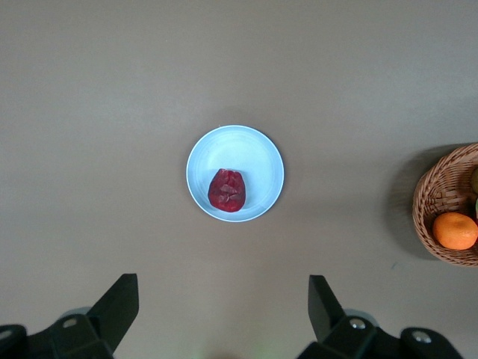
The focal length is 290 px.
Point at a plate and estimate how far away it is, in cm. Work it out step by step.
Location: (236, 147)
Edge pixels: (186, 173), (284, 173)
Span in the image = 284 − 186 = 98 px
Real span ≈ 20.0 cm
Distance = focal length × real span ÷ span in the image = 290 × 20.0 ÷ 98 = 59.2 cm
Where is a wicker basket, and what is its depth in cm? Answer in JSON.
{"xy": [444, 190], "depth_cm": 58.8}
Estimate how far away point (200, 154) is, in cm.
60.0
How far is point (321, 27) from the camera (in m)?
0.558
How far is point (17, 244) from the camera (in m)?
0.662
